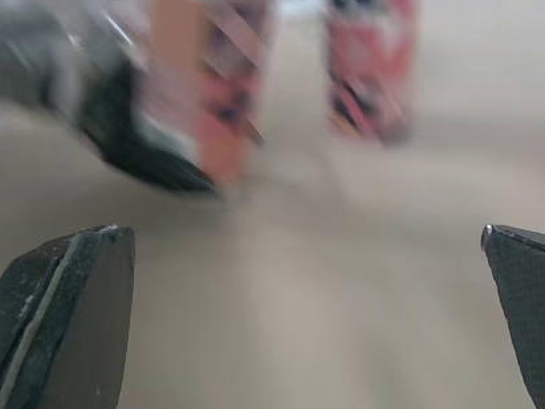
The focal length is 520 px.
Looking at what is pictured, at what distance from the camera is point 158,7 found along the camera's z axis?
263 mm

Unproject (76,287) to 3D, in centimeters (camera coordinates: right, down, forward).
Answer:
(-2.6, 1.1, 6.8)

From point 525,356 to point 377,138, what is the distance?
324mm

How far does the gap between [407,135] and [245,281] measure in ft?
0.63

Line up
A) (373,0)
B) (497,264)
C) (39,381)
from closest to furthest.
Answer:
(39,381), (497,264), (373,0)

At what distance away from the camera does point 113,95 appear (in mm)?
310

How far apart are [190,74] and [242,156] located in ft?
0.23

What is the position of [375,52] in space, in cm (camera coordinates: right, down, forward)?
(7.3, -10.7, 36.6)

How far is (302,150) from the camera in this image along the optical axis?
393 mm

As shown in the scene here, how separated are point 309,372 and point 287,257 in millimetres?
80

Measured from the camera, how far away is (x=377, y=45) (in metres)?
0.36

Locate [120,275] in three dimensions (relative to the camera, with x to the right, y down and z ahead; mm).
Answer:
(-26, 12, 87)

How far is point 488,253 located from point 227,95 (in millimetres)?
212

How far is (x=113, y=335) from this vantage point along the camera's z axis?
80mm

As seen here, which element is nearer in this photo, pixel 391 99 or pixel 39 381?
pixel 39 381

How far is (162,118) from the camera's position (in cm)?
30.3

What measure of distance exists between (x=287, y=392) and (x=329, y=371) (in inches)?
0.86

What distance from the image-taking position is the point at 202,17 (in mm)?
254

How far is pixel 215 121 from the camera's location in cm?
29.6

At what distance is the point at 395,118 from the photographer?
403mm

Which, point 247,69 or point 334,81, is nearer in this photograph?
point 247,69

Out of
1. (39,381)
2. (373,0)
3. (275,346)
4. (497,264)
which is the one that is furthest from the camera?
(373,0)
